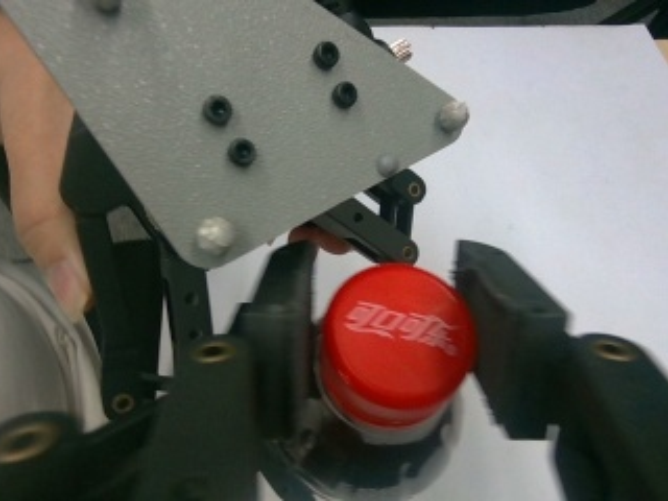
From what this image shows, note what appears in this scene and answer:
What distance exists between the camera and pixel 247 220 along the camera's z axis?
0.252ft

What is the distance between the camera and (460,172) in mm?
385

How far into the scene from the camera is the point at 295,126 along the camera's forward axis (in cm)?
7.8

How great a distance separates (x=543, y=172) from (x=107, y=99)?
0.392m

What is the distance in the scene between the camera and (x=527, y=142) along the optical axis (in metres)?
0.405

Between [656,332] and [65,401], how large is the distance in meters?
0.422

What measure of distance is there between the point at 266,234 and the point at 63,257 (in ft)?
0.262

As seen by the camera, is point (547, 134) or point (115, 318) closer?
point (115, 318)

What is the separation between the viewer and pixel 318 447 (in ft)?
0.409

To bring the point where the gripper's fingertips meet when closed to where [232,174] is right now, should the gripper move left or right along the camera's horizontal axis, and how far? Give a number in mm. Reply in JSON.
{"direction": "left", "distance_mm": 28}

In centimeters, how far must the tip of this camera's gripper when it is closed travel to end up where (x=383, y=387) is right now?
3.6

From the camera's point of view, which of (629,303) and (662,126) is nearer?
(629,303)

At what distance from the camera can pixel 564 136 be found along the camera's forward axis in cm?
41.0

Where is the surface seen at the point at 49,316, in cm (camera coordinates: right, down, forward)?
(-21.6, 5.0, 34.8)

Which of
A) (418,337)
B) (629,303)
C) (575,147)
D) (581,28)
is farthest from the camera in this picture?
(581,28)

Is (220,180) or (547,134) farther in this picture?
(547,134)

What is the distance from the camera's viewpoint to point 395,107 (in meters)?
0.086

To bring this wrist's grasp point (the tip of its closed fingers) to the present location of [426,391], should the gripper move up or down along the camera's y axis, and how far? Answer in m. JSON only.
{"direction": "down", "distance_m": 0.019}

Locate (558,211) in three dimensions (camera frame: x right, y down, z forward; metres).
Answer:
(0.185, -0.032, 0.370)

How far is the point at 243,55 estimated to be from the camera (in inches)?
2.85

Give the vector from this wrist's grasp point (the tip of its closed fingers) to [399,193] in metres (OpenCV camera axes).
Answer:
(0.011, -0.026, 0.044)

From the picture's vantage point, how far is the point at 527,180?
0.384m

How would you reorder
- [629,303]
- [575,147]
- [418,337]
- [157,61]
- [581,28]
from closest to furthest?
1. [157,61]
2. [418,337]
3. [629,303]
4. [575,147]
5. [581,28]

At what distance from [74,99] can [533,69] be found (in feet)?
1.581

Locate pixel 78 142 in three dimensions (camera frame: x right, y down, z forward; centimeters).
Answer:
(-6.2, -2.6, 11.0)

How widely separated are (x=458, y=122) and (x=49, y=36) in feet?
0.227
